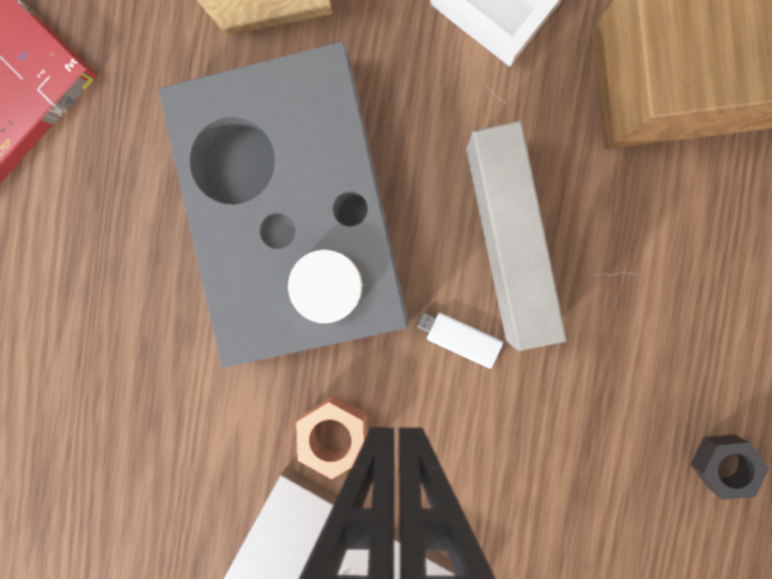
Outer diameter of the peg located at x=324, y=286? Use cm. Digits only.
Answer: 3.2
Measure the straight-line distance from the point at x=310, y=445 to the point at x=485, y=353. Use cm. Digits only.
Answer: 9.6
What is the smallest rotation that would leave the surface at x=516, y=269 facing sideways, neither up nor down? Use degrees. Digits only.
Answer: 90
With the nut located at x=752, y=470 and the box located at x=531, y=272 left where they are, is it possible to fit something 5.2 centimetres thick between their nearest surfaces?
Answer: yes
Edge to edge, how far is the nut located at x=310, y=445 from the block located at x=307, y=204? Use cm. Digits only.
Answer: 2.8
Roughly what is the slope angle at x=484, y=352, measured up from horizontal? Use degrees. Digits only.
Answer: 0
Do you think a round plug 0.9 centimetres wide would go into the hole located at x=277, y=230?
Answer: yes
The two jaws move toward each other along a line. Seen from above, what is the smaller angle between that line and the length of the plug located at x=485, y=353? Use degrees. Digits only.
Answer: 25
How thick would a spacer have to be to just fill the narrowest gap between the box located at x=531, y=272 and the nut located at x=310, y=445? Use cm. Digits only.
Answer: 7.9
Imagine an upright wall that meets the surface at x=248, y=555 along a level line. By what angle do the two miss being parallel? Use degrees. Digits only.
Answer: 90
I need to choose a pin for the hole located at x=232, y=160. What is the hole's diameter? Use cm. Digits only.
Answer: 4.0
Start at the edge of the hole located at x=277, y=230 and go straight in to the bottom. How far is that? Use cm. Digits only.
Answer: 0.6
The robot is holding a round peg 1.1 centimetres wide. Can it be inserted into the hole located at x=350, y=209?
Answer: yes
